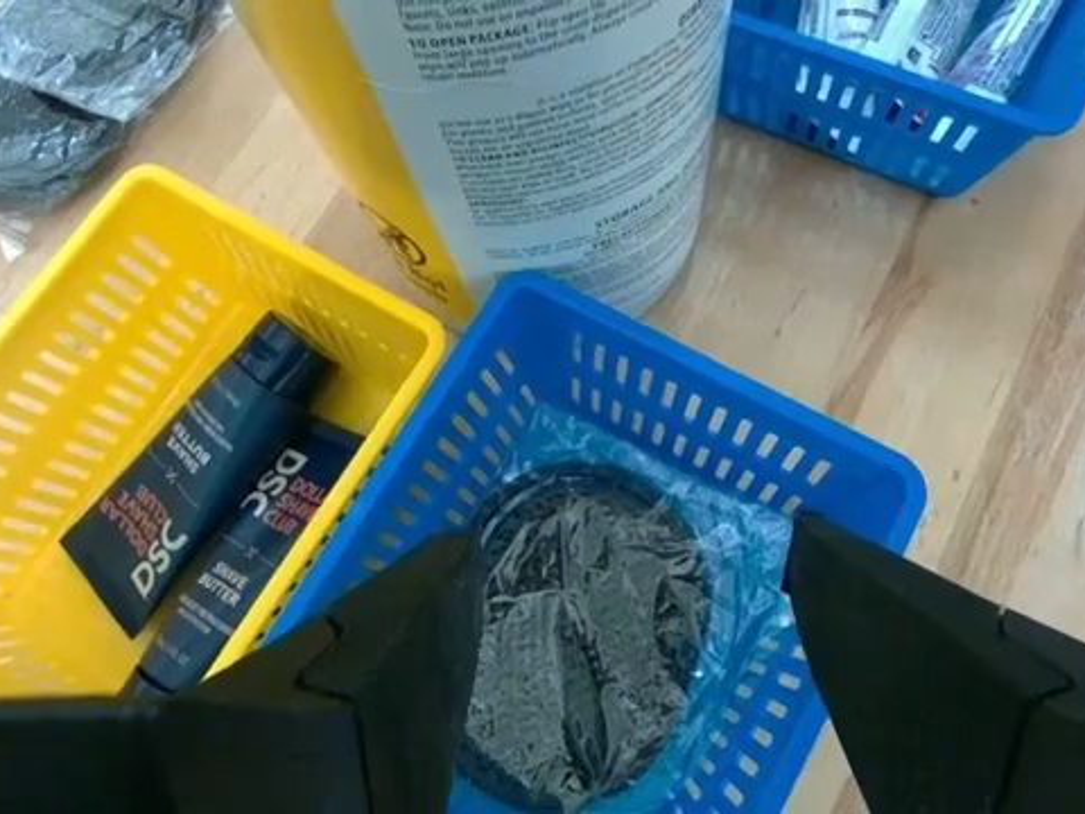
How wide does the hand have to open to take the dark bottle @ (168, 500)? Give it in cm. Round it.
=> My estimate is 3cm.
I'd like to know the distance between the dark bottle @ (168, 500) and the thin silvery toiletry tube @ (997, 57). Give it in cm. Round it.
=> It comes to 29cm.
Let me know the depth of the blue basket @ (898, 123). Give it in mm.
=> Somewhere near 213mm.
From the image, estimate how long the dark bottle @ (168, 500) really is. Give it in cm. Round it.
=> Roughly 10cm at its longest.
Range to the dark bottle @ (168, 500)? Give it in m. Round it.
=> Looks like 0.22m.
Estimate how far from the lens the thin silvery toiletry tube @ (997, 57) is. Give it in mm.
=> Close to 230mm.
